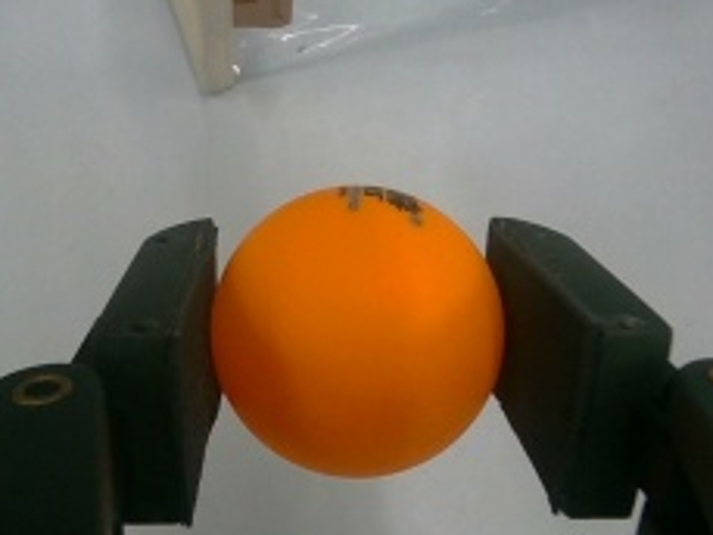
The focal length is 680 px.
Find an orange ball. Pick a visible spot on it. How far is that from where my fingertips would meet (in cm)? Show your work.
Where the fingertips would meet: at (357, 340), depth: about 11.2 cm
Orange ball: at (356, 306), depth: about 8.9 cm
Forward = object depth - fingertip depth = 8.9 - 11.2 = -2.3 cm
Right of the fingertips: about -0.2 cm
Down from the fingertips: about -0.6 cm
Total distance = sqrt(forward^2 + right^2 + down^2) = sqrt((-2.3)^2 + (-0.2)^2 + (-0.6)^2) = 2.4 cm
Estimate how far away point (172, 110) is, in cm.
22.5
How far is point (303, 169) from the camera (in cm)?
21.7
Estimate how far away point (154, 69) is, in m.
0.228
